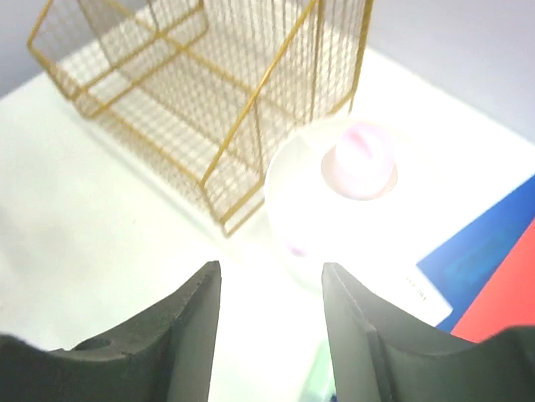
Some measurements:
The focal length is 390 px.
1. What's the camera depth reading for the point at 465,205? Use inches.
15.9 inches
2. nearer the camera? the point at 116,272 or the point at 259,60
The point at 116,272
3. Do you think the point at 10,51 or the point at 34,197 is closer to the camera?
The point at 34,197
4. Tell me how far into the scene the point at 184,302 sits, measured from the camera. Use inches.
4.0 inches
